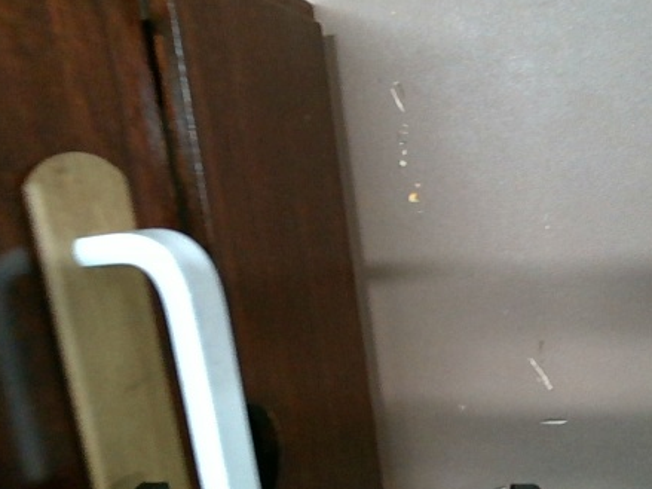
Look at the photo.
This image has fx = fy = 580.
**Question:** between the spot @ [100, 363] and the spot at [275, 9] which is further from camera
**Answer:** the spot at [275, 9]

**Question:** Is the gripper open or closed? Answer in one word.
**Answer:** Open

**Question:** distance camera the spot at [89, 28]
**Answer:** 155 mm

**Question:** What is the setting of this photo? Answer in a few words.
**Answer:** Indoors, beside a wall

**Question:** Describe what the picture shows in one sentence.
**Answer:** A tilted, slightly blurry close-up shows a white handle on a tan plate fixed to dark brown wood, next to a greyish wall with small chips and marks.

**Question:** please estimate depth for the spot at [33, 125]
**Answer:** 139 mm

